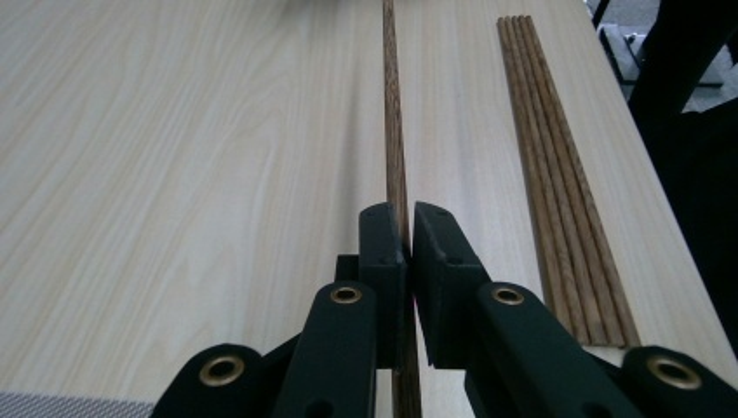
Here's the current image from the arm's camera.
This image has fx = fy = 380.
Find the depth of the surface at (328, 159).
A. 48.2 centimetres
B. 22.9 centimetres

B

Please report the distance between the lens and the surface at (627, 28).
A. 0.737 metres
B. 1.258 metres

B

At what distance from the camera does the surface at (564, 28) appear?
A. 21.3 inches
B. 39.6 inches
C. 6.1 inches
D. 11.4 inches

D

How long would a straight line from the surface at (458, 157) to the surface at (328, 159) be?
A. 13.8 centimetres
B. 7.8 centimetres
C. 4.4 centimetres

B

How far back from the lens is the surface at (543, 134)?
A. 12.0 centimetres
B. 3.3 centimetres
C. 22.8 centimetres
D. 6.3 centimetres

C

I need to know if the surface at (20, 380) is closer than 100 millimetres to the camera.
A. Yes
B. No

B

